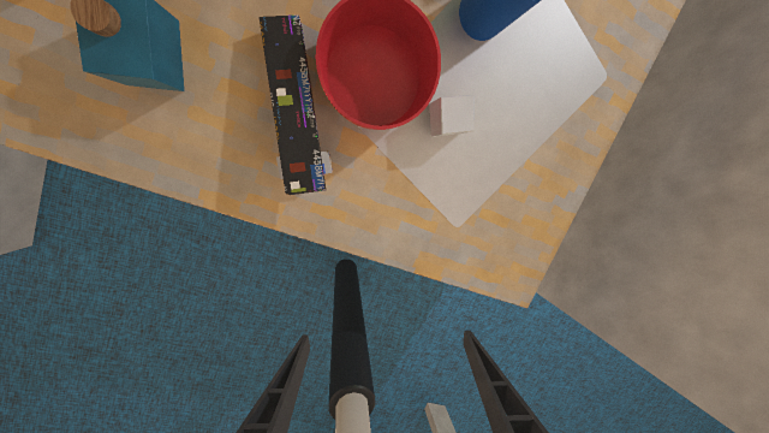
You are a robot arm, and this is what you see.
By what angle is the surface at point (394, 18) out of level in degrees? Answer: 83
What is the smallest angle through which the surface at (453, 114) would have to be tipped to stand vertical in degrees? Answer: 90
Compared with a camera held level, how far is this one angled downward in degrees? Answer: 74
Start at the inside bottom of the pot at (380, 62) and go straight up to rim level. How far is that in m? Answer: 0.068
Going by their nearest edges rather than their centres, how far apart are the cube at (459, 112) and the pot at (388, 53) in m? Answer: 0.015
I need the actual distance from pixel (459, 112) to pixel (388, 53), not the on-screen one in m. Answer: 0.139
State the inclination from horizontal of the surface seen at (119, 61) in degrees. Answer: 0
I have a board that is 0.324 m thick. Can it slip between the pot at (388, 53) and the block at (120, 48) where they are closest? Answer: Nope
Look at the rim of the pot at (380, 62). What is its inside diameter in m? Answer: 0.153
